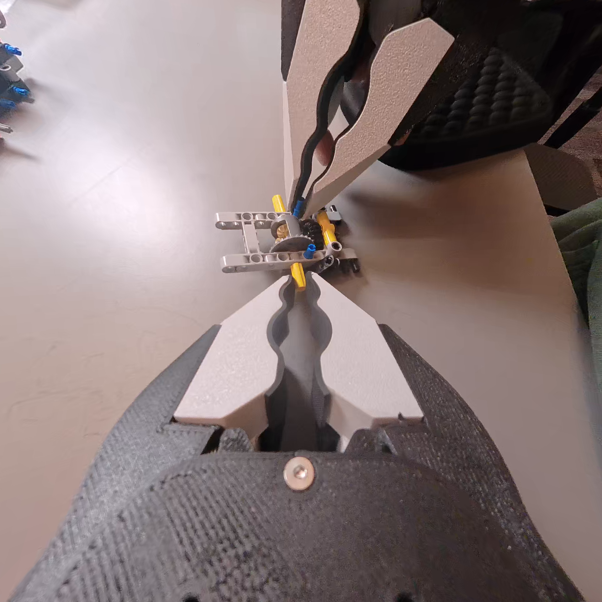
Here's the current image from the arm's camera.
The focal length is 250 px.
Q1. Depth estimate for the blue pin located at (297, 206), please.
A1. Approximately 6.3 inches

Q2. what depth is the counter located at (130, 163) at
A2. Approximately 7.7 inches

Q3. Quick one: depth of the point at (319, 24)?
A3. Approximately 4.3 inches

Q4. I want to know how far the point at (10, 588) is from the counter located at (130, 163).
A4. Approximately 9.7 inches

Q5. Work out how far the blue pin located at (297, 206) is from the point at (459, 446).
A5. Approximately 5.6 inches

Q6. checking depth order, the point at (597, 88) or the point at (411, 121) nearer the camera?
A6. The point at (411, 121)

